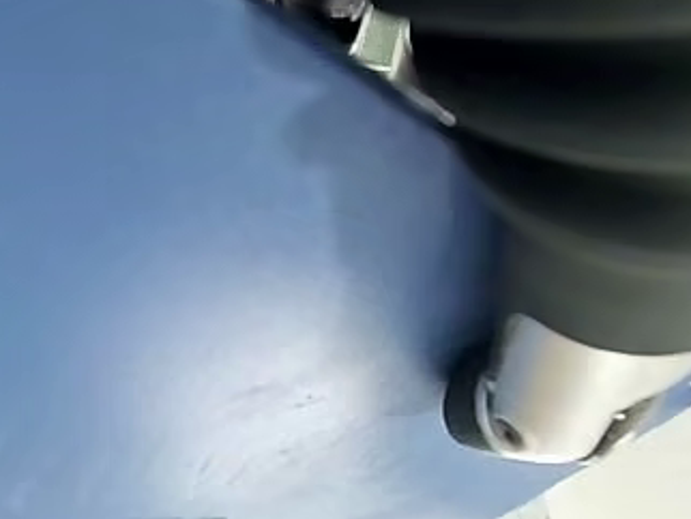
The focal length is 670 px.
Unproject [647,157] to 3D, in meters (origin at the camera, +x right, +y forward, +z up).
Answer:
(0.028, 0.069, 0.009)

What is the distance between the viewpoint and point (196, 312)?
3.25 inches

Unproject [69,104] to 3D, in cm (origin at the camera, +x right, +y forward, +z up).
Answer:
(-2.6, 6.3, 1.5)

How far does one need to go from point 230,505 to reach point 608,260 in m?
0.070

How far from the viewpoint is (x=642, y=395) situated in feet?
0.293

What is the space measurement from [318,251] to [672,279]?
0.039 m

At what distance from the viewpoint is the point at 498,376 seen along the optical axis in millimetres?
96

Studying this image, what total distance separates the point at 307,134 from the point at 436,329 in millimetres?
39

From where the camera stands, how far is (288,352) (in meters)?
0.093

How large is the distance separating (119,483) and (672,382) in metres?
0.077

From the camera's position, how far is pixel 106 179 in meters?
0.068

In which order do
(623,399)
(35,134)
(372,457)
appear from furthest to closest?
(372,457) > (623,399) > (35,134)

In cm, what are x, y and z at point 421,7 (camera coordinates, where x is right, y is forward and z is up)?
(0.6, 6.6, 2.2)

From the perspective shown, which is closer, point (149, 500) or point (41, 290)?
point (41, 290)

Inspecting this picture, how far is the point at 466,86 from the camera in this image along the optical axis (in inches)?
2.78

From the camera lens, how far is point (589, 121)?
0.068 meters

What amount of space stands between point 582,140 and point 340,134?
0.076 feet

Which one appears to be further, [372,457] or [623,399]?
[372,457]

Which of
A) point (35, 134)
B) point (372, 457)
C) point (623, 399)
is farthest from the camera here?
point (372, 457)

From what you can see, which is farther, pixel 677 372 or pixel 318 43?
pixel 677 372

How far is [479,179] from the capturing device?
8.0 cm

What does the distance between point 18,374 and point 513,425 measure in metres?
0.066

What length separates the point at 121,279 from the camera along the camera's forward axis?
75 millimetres
